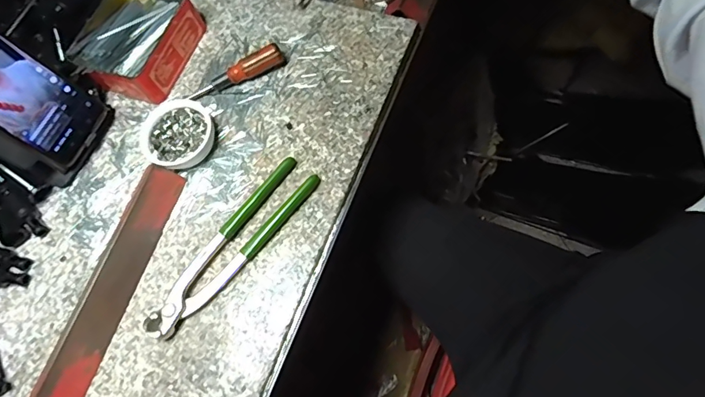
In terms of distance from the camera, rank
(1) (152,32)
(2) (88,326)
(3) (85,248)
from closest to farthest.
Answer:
(2) (88,326), (3) (85,248), (1) (152,32)

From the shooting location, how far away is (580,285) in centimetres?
27.2

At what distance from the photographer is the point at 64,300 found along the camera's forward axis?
440 mm

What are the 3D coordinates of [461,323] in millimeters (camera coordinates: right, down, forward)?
(127, 145, 531)

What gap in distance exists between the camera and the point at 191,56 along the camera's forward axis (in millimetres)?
529

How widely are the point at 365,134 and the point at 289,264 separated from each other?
0.489 feet

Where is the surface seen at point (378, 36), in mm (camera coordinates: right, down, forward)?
(29, -178, 500)

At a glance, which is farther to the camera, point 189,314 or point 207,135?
point 207,135

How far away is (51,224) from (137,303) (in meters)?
0.140

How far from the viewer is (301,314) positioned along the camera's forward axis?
407mm

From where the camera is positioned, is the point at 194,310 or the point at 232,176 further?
the point at 232,176

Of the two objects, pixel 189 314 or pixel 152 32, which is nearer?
pixel 189 314

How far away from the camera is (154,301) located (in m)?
0.426

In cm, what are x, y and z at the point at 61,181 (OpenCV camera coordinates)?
(-30.9, -1.8, 48.5)

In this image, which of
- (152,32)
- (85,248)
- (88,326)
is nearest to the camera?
(88,326)

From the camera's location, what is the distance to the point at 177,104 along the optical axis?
0.475 meters

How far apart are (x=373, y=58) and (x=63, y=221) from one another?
36.8 cm

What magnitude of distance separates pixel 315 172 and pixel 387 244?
0.183 meters

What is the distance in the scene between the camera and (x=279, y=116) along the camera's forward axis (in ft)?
1.574

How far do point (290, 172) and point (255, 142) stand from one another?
5.3cm

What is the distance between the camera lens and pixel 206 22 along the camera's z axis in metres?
0.545

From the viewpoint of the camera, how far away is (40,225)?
0.464 metres

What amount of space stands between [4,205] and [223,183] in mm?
229
